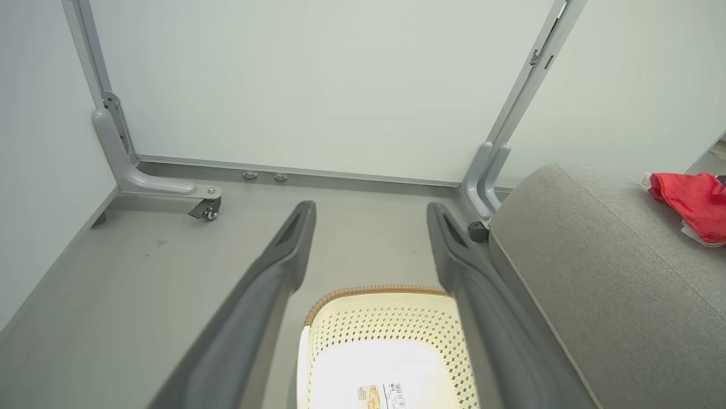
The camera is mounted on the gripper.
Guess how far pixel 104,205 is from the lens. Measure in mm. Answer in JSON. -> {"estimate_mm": 515}
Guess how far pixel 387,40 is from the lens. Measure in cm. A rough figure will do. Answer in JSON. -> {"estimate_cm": 59}
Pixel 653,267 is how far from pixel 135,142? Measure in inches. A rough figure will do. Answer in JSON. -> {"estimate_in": 39}
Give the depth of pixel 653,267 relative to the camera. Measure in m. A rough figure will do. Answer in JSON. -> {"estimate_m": 0.37}
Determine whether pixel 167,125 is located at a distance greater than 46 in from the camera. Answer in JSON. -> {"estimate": false}
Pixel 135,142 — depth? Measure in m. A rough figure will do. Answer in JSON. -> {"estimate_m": 0.63}
